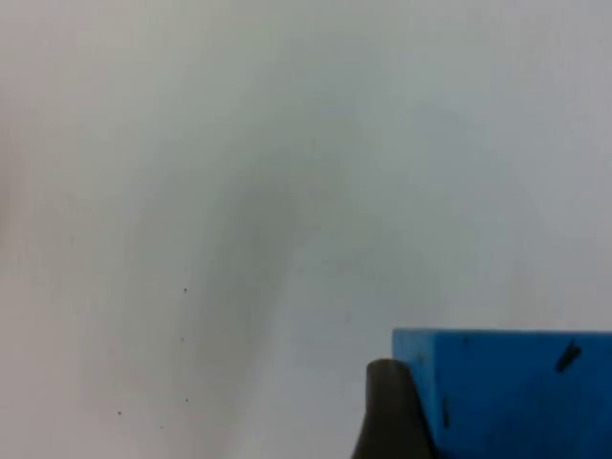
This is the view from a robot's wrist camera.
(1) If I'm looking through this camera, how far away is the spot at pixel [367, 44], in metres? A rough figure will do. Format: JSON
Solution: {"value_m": 0.28}
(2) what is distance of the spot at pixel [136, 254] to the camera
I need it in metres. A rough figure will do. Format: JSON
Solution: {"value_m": 0.24}
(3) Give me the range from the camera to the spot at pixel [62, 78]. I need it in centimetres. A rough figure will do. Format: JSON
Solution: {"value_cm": 26}
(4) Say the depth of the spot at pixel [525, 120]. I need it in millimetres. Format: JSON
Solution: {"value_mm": 280}
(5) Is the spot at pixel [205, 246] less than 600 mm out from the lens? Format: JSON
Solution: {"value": true}
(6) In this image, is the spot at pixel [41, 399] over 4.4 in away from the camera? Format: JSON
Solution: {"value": true}
